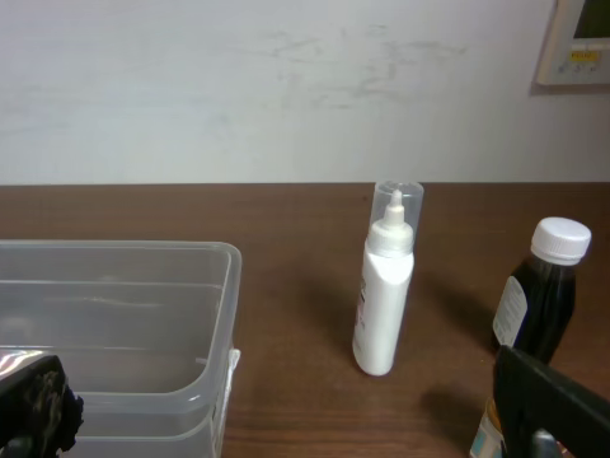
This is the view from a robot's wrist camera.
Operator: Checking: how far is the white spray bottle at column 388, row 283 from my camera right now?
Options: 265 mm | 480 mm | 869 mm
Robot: 265 mm
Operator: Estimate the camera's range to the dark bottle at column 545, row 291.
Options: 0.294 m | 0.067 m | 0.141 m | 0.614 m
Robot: 0.294 m
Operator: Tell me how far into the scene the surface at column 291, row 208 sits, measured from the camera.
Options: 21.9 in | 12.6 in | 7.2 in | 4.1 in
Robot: 21.9 in
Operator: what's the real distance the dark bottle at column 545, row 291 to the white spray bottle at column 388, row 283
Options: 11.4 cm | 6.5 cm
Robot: 11.4 cm
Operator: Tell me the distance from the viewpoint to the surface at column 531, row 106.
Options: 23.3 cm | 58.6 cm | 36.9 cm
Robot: 58.6 cm
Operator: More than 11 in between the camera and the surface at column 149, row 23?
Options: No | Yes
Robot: Yes
